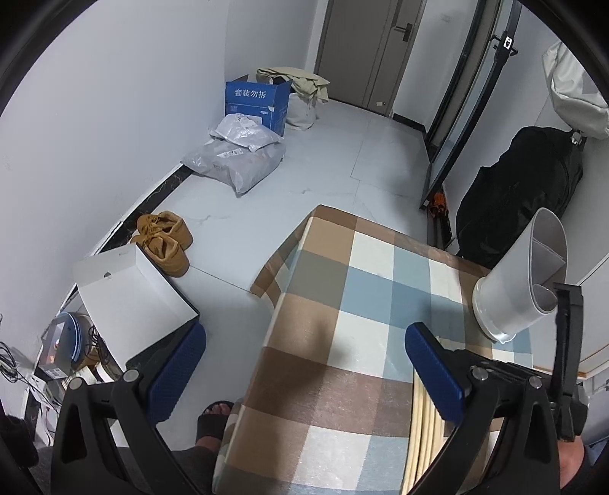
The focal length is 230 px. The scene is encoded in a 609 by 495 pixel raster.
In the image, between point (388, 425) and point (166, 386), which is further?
point (388, 425)

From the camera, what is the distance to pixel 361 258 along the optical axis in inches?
10.84

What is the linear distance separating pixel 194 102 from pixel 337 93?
1640 mm

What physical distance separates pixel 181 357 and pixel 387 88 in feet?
7.694

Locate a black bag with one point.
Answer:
(522, 190)

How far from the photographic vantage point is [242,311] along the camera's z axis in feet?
2.010

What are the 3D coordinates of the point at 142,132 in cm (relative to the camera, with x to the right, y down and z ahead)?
(-54.0, -42.7, 55.9)

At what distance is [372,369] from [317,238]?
16.1cm

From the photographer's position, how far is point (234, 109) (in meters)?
0.927

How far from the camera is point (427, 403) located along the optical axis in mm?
179

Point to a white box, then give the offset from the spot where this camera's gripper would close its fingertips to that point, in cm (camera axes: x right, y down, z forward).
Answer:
(129,297), offset (-50.5, 7.5, 40.8)

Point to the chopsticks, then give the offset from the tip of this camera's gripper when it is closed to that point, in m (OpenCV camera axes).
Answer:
(424, 423), offset (0.119, 0.126, 0.035)

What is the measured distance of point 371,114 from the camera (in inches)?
69.48

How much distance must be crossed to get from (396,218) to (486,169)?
0.491 metres

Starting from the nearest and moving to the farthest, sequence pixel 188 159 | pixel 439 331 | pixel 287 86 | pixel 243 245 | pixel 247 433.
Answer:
pixel 247 433 → pixel 439 331 → pixel 243 245 → pixel 188 159 → pixel 287 86

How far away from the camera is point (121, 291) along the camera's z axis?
53.4cm

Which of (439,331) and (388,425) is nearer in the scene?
(388,425)

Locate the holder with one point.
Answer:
(522, 282)

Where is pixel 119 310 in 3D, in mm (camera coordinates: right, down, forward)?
(-519, 143, 500)

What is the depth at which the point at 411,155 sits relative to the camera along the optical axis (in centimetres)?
135.8

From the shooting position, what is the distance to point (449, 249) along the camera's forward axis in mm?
796

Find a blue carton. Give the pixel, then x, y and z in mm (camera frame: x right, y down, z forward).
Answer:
(255,103), at (-223, -722, 891)
